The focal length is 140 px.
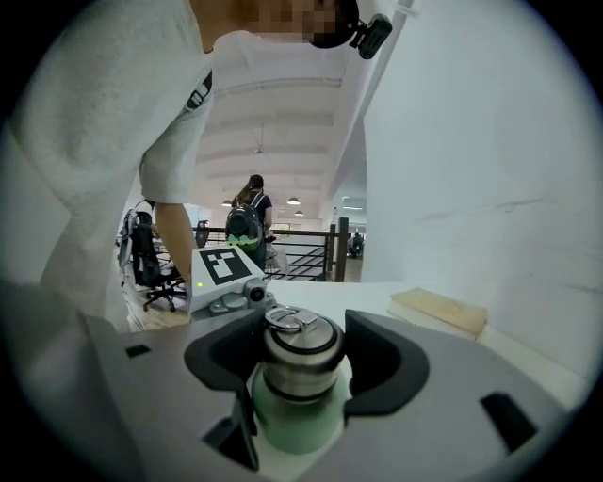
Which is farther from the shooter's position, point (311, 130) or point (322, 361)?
point (311, 130)

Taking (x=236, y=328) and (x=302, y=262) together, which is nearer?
(x=236, y=328)

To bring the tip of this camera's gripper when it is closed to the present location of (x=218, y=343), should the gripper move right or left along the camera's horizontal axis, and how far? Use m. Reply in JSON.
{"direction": "left", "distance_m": 0.036}

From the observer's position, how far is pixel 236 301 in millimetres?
141

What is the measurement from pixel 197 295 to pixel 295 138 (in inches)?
175.04

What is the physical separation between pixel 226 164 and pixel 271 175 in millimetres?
1716

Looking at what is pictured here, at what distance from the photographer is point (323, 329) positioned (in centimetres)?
9.0

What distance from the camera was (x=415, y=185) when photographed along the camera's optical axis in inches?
20.68

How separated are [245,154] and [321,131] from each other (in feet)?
8.160

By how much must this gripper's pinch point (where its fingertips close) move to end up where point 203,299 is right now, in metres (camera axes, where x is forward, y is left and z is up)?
(0.012, 0.094, -0.006)

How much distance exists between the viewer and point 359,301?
1.335 ft

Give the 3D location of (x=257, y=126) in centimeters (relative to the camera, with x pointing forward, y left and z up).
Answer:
(295.7, 118.1, 292.8)

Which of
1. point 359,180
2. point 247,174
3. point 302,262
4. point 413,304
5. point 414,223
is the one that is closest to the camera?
point 413,304

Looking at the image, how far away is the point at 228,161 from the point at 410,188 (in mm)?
5397

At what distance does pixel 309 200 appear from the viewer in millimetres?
5285

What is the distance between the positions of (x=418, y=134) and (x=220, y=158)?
5.386 meters

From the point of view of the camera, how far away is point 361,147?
1650mm

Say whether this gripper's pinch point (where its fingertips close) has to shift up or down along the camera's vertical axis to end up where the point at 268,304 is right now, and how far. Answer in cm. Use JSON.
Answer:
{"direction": "down", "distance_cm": 2.8}

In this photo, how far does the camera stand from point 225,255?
174 millimetres

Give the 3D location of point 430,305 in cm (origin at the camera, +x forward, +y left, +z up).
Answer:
(25.3, -29.8, -15.2)

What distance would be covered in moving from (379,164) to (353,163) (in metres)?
1.473

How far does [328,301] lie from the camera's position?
0.416 m

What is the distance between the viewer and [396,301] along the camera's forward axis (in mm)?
309

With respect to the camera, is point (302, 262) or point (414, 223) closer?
point (414, 223)

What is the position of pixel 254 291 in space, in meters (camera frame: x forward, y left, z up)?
(0.153, 0.056, -0.058)

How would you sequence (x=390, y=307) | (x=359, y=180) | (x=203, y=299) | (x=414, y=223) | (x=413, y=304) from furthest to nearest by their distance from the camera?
1. (x=359, y=180)
2. (x=414, y=223)
3. (x=390, y=307)
4. (x=413, y=304)
5. (x=203, y=299)

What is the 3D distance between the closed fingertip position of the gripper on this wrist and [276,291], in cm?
40.8
